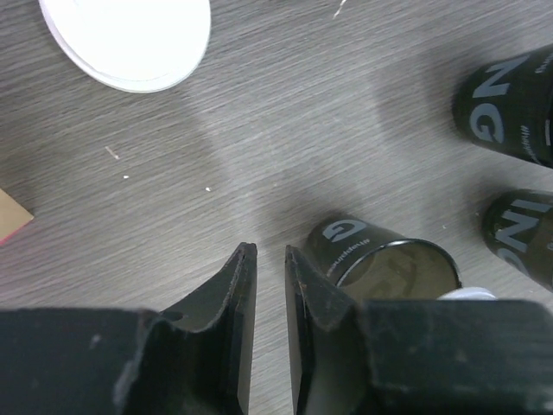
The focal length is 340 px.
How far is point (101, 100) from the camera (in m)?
0.214
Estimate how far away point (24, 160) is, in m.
0.214
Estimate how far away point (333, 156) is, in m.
0.260
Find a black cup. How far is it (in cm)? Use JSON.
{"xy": [504, 103], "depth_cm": 21.2}
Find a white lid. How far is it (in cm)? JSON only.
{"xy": [135, 45], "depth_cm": 18.6}
